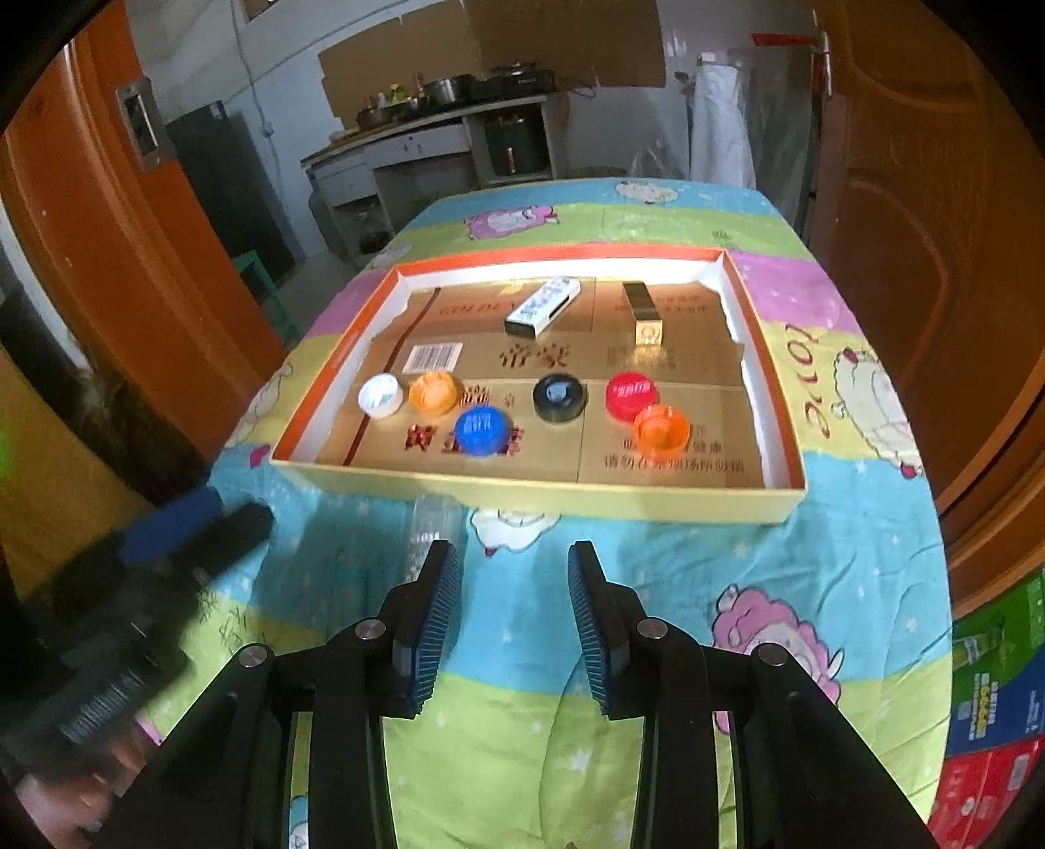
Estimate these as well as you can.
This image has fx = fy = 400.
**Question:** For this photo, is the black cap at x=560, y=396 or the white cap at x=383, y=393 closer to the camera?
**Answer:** The black cap is closest.

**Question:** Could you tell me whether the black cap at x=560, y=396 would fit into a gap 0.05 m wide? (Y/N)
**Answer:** Y

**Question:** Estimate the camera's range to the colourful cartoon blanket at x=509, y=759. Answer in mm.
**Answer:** That's 135 mm.

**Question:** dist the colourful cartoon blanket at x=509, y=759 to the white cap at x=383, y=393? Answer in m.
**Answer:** Straight line: 0.232 m.

